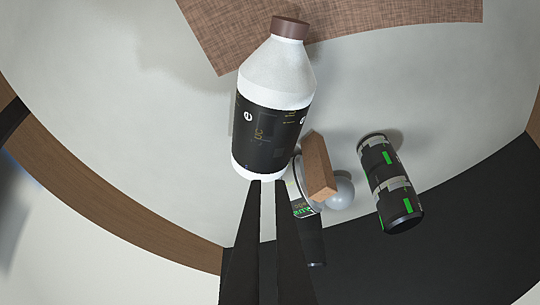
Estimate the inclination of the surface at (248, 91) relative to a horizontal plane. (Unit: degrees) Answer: 42 degrees
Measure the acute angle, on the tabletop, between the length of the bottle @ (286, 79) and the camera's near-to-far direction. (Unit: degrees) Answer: 11 degrees
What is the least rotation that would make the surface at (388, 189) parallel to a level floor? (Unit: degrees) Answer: 90 degrees
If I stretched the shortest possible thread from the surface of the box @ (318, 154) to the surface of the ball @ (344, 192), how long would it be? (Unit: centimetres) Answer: 6.6 centimeters
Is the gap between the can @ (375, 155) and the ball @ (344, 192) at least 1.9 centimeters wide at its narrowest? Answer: Yep
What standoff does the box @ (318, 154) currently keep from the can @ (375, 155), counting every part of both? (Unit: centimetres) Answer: 5.5 centimeters
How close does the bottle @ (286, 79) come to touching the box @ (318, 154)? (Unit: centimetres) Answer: 1.9 centimeters
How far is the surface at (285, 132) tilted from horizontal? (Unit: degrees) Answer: 22 degrees
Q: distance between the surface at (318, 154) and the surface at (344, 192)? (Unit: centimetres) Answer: 10.0 centimeters
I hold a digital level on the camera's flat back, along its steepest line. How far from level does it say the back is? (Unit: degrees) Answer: 45 degrees
